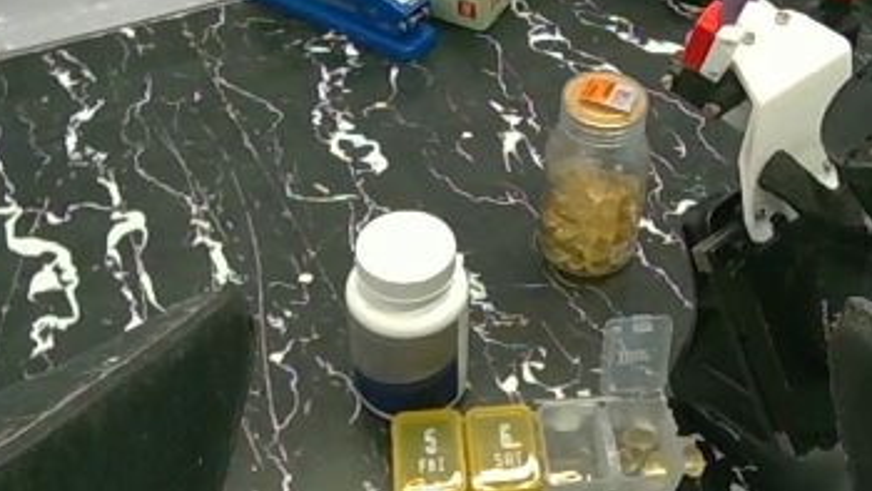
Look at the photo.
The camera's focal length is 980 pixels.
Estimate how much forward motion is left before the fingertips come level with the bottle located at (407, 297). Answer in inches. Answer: 5.1
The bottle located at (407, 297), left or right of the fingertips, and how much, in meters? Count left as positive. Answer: 0.053
